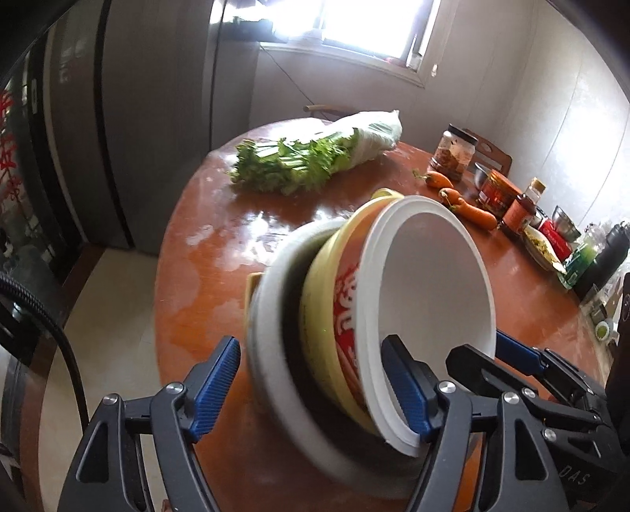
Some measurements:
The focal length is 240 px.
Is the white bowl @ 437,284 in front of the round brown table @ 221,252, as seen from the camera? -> Yes.
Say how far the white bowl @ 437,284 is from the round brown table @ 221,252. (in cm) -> 17.6 centimeters
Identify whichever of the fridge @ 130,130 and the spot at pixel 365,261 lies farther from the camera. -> The fridge @ 130,130, I'd say.
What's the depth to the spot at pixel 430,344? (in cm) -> About 13.1 centimeters from the camera.
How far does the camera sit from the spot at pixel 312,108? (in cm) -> Maybe 97.4 centimeters.
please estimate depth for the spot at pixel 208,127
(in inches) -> The camera is 26.4 inches from the spot at pixel 208,127.
